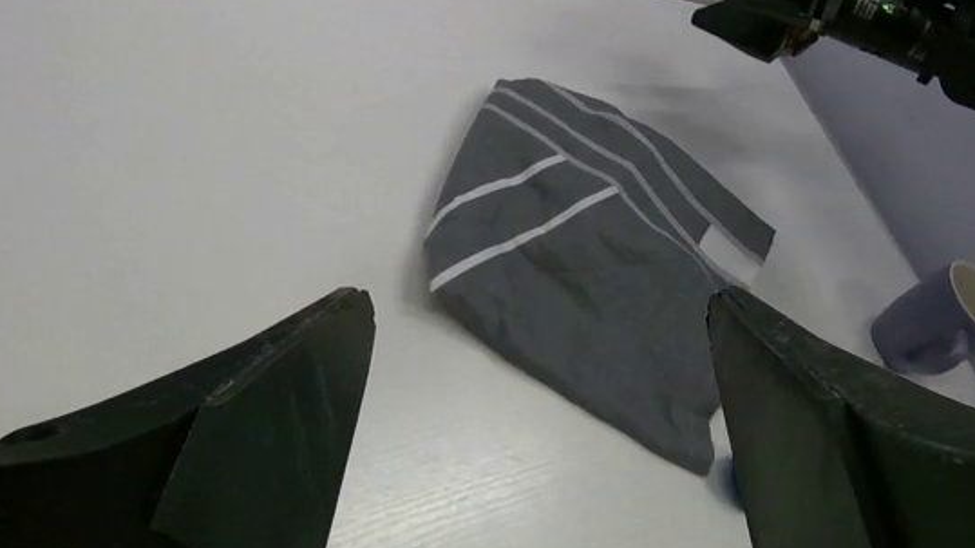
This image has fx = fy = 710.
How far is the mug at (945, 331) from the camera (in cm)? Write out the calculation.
Actual span ≈ 7.4 cm
Opposite edges: (921, 282), (959, 360)
Span in the image = √((959 − 921)² + (360 − 282)²) = 87 px
Depth = focal length × actual span / span in the image = 710 × 7.4 / 87 = 60.4 cm
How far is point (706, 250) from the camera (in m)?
0.572
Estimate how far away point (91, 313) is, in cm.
34.3
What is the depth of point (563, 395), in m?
0.463
